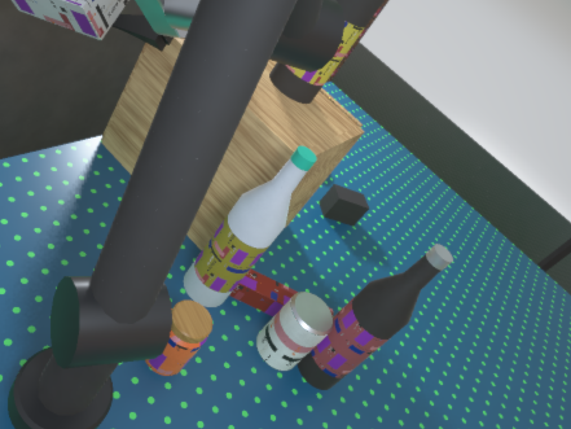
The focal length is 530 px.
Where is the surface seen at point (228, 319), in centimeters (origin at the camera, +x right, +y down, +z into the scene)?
(-9.0, 16.4, 84.0)

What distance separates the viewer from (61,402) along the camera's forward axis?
1.827 feet

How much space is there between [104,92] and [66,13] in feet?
2.969

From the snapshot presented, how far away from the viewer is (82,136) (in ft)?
5.228

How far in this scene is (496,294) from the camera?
4.551ft

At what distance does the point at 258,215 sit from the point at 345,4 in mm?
344

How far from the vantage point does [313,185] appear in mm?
977

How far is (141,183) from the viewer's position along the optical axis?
16.48 inches

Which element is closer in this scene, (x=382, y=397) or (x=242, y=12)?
(x=242, y=12)

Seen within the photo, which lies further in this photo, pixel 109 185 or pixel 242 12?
pixel 109 185

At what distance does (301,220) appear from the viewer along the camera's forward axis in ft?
3.717

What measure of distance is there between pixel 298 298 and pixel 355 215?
0.456 metres

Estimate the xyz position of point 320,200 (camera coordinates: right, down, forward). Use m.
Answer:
(0.080, -0.033, 1.219)

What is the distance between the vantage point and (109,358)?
19.27 inches

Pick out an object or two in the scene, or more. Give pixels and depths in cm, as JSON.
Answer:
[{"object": "bottle", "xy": [358, 0], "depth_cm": 77.4}, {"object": "block", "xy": [343, 205], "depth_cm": 117.6}, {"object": "jar", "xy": [183, 337], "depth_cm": 65.8}]

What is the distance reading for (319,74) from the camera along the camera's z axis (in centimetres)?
85.4

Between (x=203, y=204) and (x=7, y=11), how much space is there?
61.4 centimetres
